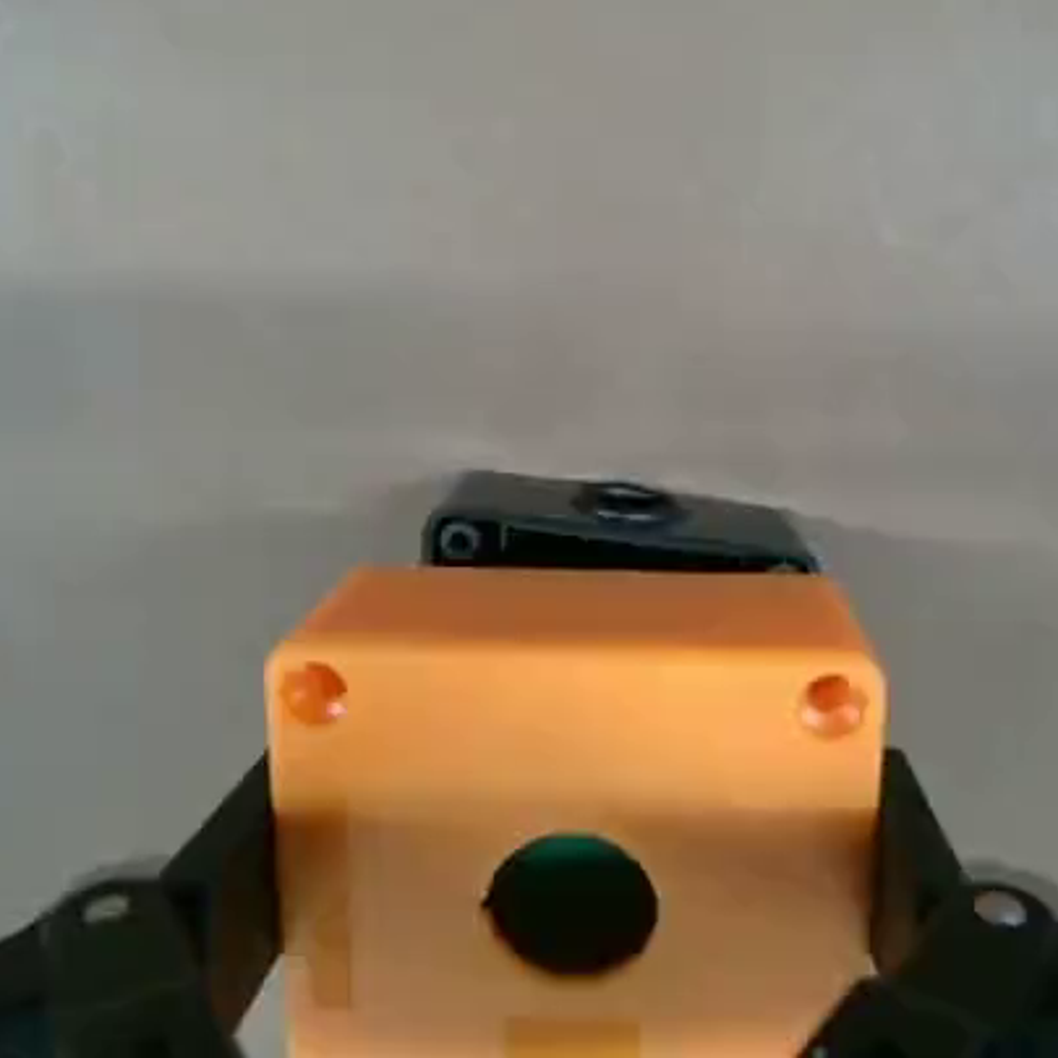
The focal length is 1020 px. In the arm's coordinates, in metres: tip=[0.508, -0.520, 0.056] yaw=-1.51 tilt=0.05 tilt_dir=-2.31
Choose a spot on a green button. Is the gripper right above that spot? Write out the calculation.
Green button: pixel (568, 905)
Where the gripper would land: (590, 774)
Gap right in the picture ≈ -0.002 m
Gap up in the picture ≈ -0.005 m
Picture right, in the arm's axes = (cos(yaw), sin(yaw)) = (cos(-1.51), sin(-1.51)) = (0.061, -0.998)
Picture up, in the arm's axes = (-sin(yaw), cos(yaw)) = (0.998, 0.061)
Move = gap right · picture right + gap up · picture up = -0.002 · (0.061, -0.998) + (-0.005) · (0.998, 0.061) = (-0.005, 0.002) m
Target = tip + move = (0.508, -0.520) + (-0.005, 0.002) = (0.503, -0.518) m
Distance to move = √((-0.005)² + 0.002²) = 0.005 m
Lined up (within 0.02 m)? 0.005 < 0.02, so yes
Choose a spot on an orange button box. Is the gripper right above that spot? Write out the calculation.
Orange button box: pixel (576, 758)
Where the gripper would land: (590, 774)
Gap right in the picture ≈ -0.001 m
Gap up in the picture ≈ 0.016 m
Picture right, in the arm's axes = (cos(yaw), sin(yaw)) = (cos(-1.51), sin(-1.51)) = (0.061, -0.998)
Picture up, in the arm's axes = (-sin(yaw), cos(yaw)) = (0.998, 0.061)
Move = gap right · picture right + gap up · picture up = -0.001 · (0.061, -0.998) + 0.016 · (0.998, 0.061) = (0.016, 0.002) m
Target = tip + move = (0.508, -0.520) + (0.016, 0.002) = (0.524, -0.518) m
Distance to move = √(0.016² + 0.002²) = 0.016 m
Lined up (within 0.02 m)? 0.016 < 0.02, so yes
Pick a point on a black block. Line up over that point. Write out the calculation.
Black block: pixel (617, 523)
Where the gripper would land: (590, 774)
Gap right in the picture ≈ 0.004 m
Gap up in the picture ≈ 0.032 m
Picture right, in the arm's axes = (cos(yaw), sin(yaw)) = (cos(-1.51), sin(-1.51)) = (0.061, -0.998)
Picture up, in the arm's axes = (-sin(yaw), cos(yaw)) = (0.998, 0.061)
Move = gap right · picture right + gap up · picture up = 0.004 · (0.061, -0.998) + 0.032 · (0.998, 0.061) = (0.032, -0.002) m
Target = tip + move = (0.508, -0.520) + (0.032, -0.002) = (0.540, -0.522) m
Distance to move = √(0.032² + (-0.002)²) = 0.032 m
Lined up to begin with (within 0.02 m)? 0.032 ≥ 0.02, so no
